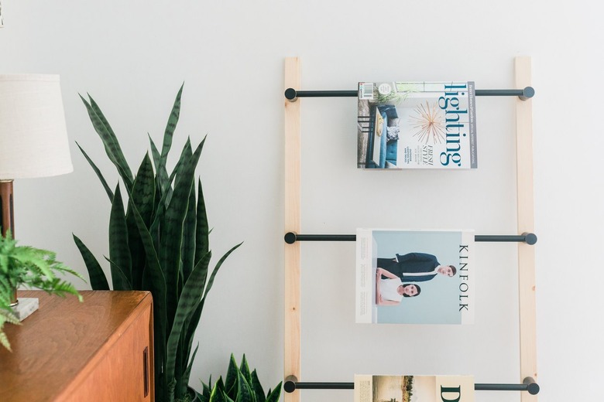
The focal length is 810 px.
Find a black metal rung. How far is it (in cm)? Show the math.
Location: (351, 236)
Edge pixels: (284, 236), (535, 239)
Size in pixels = sqrt((535 - 284)^2 + (239 - 236)^2) = 251 px
Actual size: about 60.1 cm
Depth = focal length * actual size / size in pixels = 810 * 60.1 / 251 = 193.9 cm
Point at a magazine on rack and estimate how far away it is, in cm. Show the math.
Location: (416, 126)
Edge pixels: (357, 124), (475, 126)
Size in pixels = sqrt((475 - 357)^2 + (126 - 124)^2) = 118 px
Actual size: about 28.0 cm
Depth = focal length * actual size / size in pixels = 810 * 28.0 / 118 = 192.2 cm
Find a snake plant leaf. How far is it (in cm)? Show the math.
Location: (158, 303)
Edge pixels: (130, 195), (166, 399)
Size in pixels = sqrt((166 - 130)^2 + (399 - 195)^2) = 207 px
Actual size: about 44.6 cm
Depth = focal length * actual size / size in pixels = 810 * 44.6 / 207 = 174.5 cm
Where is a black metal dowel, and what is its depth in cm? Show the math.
Location: (351, 386)
Edge pixels: (283, 386), (537, 388)
Size in pixels = sqrt((537 - 283)^2 + (388 - 386)^2) = 254 px
Actual size: about 61.2 cm
Depth = focal length * actual size / size in pixels = 810 * 61.2 / 254 = 195.2 cm
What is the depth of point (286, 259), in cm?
198.3
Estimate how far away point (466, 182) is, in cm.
200.5
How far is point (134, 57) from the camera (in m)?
2.008
